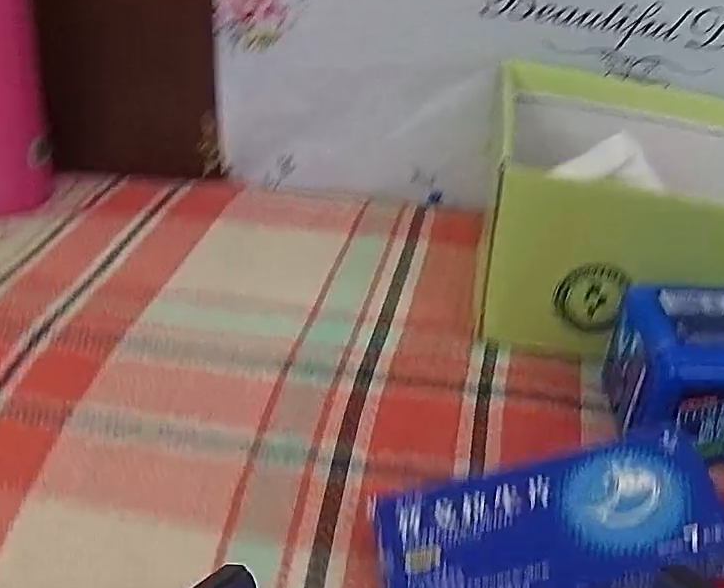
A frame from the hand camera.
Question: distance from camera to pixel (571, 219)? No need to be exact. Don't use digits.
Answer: twenty-nine centimetres

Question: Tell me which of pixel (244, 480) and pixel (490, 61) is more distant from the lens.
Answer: pixel (490, 61)

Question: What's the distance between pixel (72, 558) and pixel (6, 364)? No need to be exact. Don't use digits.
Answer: twelve centimetres

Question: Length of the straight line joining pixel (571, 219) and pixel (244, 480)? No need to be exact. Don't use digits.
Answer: sixteen centimetres

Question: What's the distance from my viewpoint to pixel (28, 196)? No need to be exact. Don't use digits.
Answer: forty-five centimetres

